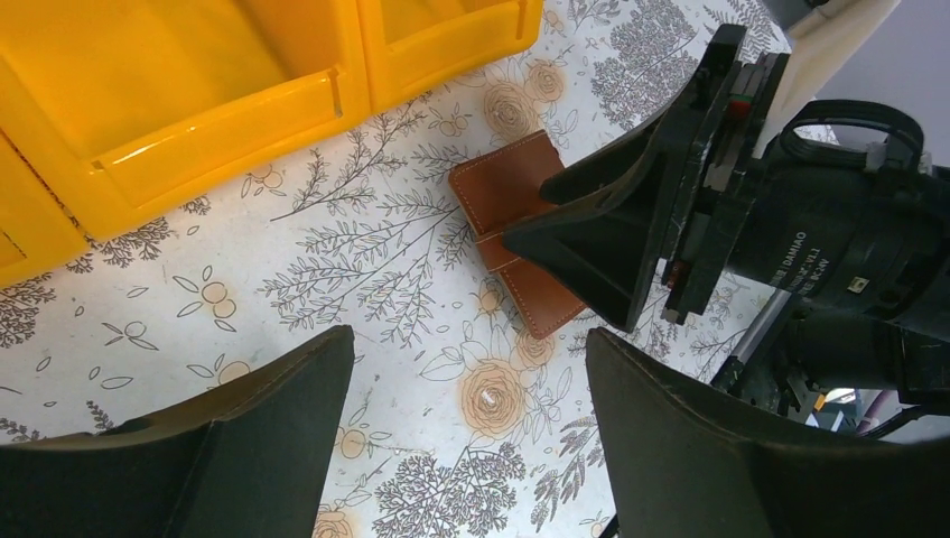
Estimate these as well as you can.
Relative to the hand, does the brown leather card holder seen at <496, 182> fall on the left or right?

right

